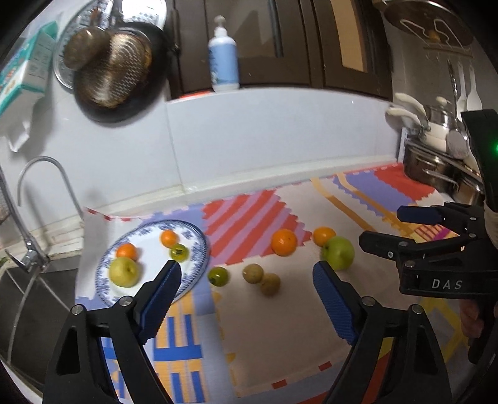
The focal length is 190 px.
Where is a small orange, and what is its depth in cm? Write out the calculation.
Location: (284, 240)
Edge pixels: (270, 242), (297, 242)
Size in pixels = 297 − 270 = 27 px
Actual size ≈ 4.0 cm
Depth = focal length × actual size ÷ size in pixels = 190 × 4.0 ÷ 27 = 28.1 cm
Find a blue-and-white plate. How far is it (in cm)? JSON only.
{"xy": [152, 254], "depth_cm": 31.0}
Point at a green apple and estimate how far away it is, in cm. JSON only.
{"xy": [338, 251], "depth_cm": 22.7}
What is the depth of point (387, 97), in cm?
47.5
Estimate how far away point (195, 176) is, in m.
0.415
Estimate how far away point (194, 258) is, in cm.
28.6
